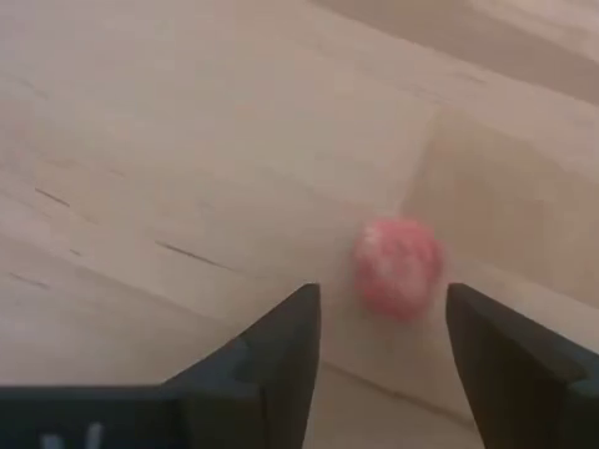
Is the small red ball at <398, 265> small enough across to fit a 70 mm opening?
Yes
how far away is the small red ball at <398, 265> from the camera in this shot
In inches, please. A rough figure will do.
5 in
